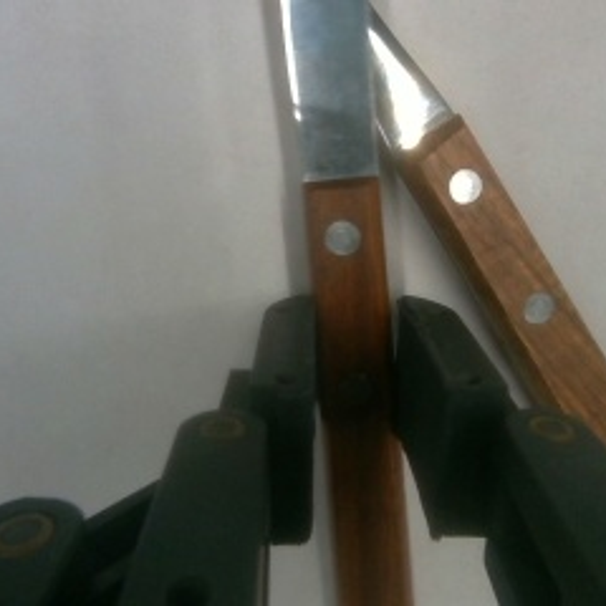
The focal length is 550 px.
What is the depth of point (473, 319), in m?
0.112
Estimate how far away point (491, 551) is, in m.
0.069
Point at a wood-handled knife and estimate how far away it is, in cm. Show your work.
Location: (342, 208)
Opposite edges: (317, 305), (388, 299)
Size in the image = sqrt((388 - 317)^2 + (305 - 299)^2) = 71 px
Real size ≈ 1.1 cm
Distance from the camera = focal length * real size / size in the image = 550 * 1.1 / 71 = 8.5 cm
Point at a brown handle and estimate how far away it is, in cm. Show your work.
Location: (534, 316)
Opposite edges: (508, 351), (575, 311)
Size in the image = sqrt((575 - 508)^2 + (351 - 311)^2) = 78 px
Real size ≈ 1.4 cm
Distance from the camera = focal length * real size / size in the image = 550 * 1.4 / 78 = 9.9 cm
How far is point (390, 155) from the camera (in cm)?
9.6
